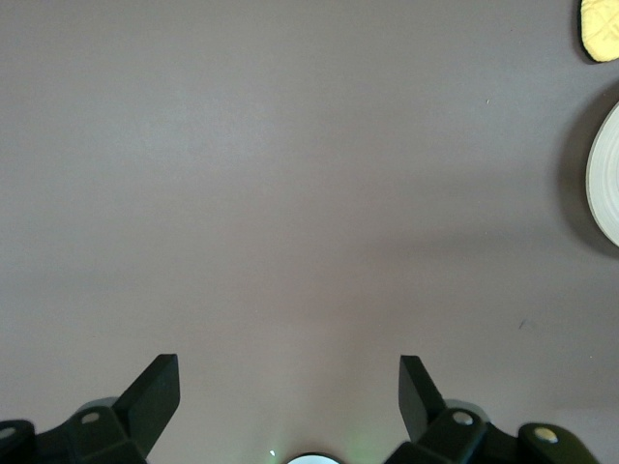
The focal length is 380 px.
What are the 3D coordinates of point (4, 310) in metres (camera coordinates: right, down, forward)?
(-0.561, 0.136, 0.677)

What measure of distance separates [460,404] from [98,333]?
0.675 metres

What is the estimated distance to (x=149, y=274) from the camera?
0.651 m

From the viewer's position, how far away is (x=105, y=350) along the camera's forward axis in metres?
0.687

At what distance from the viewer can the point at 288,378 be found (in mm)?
684

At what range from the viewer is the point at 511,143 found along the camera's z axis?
0.581m

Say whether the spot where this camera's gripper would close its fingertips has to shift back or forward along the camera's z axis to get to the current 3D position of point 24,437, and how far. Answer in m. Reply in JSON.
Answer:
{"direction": "back", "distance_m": 0.068}

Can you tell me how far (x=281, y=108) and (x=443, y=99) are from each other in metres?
0.248

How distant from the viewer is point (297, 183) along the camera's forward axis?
60.5 centimetres

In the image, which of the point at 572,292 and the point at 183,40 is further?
the point at 572,292

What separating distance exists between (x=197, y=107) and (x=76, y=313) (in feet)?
1.412

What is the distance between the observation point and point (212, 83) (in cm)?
57.8

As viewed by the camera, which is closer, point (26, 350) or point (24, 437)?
point (24, 437)

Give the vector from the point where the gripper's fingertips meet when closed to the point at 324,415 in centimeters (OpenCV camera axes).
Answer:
(3.3, 27.3, 53.4)

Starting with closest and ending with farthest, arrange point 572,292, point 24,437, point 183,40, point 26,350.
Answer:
point 24,437 → point 183,40 → point 572,292 → point 26,350

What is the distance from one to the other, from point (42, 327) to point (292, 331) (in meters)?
0.461

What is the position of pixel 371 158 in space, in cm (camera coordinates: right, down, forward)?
(9.4, -12.3, 59.2)

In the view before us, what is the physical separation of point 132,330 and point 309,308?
0.325 meters

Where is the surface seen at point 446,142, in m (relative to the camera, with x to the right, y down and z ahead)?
(0.209, -0.146, 0.584)

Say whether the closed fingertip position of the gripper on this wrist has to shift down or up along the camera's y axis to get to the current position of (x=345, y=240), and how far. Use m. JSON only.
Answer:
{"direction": "up", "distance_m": 0.056}

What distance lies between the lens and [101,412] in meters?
0.107

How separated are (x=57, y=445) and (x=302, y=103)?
1.796 feet

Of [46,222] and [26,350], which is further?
[26,350]

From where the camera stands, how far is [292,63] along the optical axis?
0.566 metres

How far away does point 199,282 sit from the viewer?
65.1 cm

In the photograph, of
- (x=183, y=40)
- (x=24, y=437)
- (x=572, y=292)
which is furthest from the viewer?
(x=572, y=292)

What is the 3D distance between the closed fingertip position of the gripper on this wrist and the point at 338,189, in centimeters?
46.4
